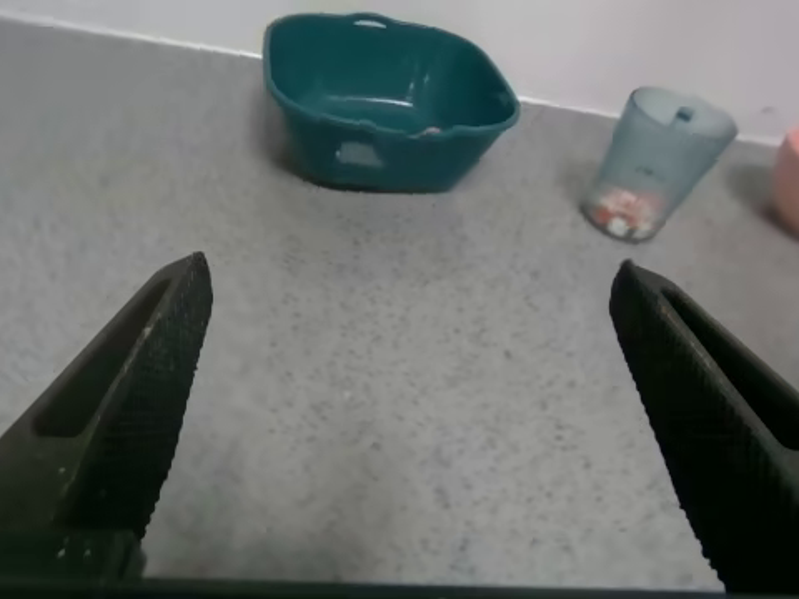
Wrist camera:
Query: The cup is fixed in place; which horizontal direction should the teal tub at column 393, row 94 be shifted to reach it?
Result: Right
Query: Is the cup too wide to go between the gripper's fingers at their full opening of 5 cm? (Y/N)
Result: Y
